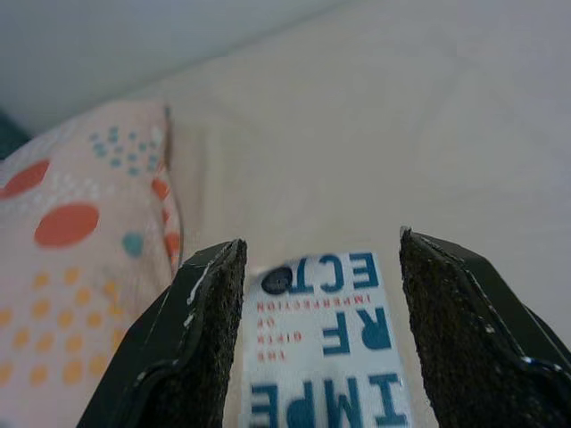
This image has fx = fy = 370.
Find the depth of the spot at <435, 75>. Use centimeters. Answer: I'd say 53.3 cm.
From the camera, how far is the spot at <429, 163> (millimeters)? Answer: Depth: 435 mm.
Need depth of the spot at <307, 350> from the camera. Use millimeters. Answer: 338 mm or so.
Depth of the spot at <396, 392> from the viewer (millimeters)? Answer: The camera is 299 mm from the spot at <396, 392>.
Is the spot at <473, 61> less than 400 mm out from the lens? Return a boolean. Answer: False
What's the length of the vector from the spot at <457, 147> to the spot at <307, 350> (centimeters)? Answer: Estimated: 29.8 cm.
